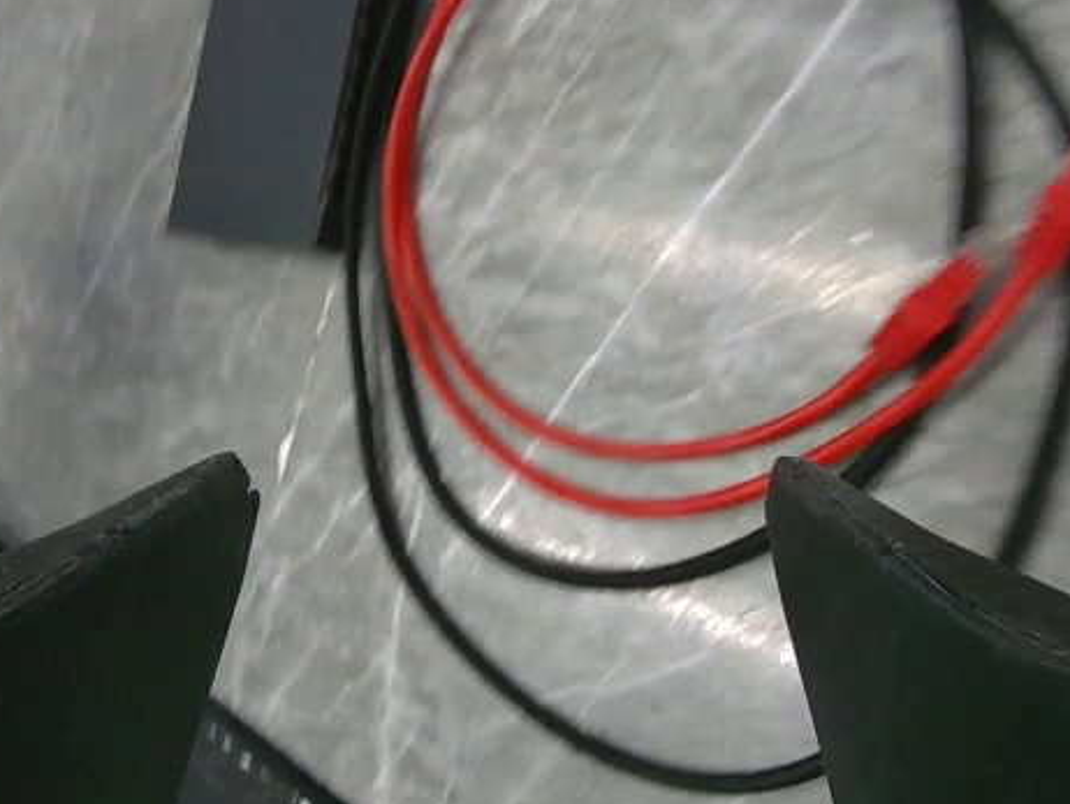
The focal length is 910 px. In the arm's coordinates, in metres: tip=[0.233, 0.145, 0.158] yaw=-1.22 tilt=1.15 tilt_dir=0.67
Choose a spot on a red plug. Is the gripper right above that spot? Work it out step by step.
Red plug: pixel (929, 311)
Where the gripper would land: (811, 500)
Gap right in the picture ≈ 0.040 m
Gap up in the picture ≈ 0.048 m
Picture right, in the arm's axes = (cos(yaw), sin(yaw)) = (cos(-1.22), sin(-1.22)) = (0.344, -0.939)
Picture up, in the arm's axes = (-sin(yaw), cos(yaw)) = (0.939, 0.344)
Move = gap right · picture right + gap up · picture up = 0.040 · (0.344, -0.939) + 0.048 · (0.939, 0.344) = (0.059, -0.021) m
Target = tip + move = (0.233, 0.145) + (0.059, -0.021) = (0.292, 0.124) m
Distance to move = √(0.059² + (-0.021)²) = 0.063 m
Lined up (within 0.02 m)? 0.063 ≥ 0.02, so no
